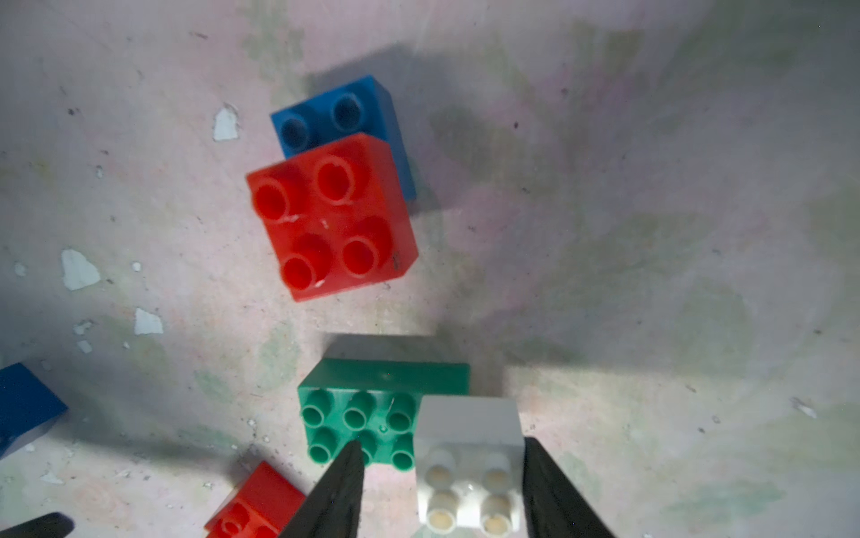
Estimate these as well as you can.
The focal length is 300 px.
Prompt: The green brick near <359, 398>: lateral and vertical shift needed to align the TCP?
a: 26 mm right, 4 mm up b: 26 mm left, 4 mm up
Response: b: 26 mm left, 4 mm up

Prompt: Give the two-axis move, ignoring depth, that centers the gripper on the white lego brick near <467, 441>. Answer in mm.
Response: 9 mm right, 13 mm up

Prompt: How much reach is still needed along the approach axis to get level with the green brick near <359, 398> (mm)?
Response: 14 mm

